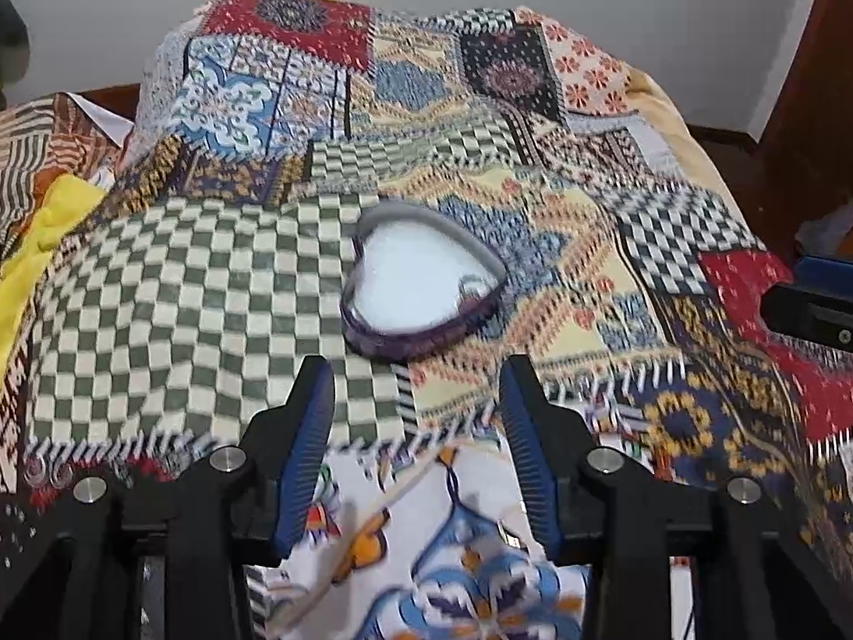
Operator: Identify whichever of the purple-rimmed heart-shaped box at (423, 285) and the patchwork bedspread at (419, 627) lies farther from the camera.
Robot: purple-rimmed heart-shaped box
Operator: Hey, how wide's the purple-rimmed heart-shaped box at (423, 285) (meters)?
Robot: 0.089
